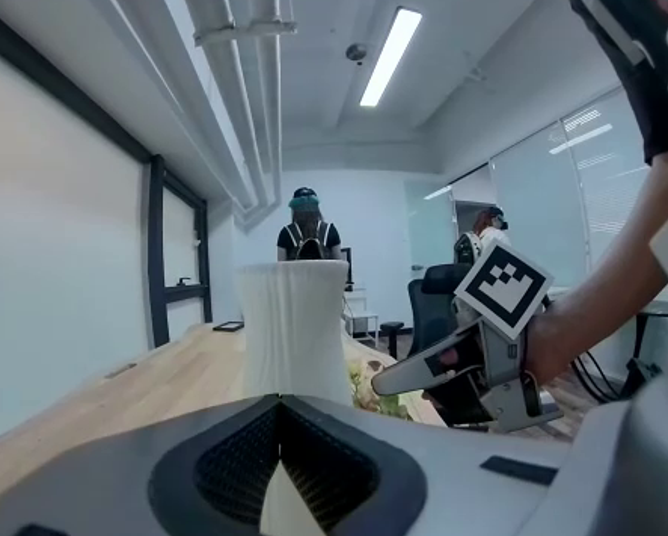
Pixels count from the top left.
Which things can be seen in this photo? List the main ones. Vase, table, grippers, office chair, people, ceiling light, pipes
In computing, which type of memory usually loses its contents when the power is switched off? RAM (volatile memory)
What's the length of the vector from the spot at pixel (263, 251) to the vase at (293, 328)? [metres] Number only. 3.19
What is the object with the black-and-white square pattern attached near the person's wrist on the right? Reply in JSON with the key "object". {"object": "fiducial marker"}
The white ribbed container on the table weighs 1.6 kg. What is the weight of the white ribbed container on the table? The white ribbed container weighs 1.6 kg.
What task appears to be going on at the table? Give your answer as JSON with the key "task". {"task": "arranging flowers in a vase using hand-held grippers"}
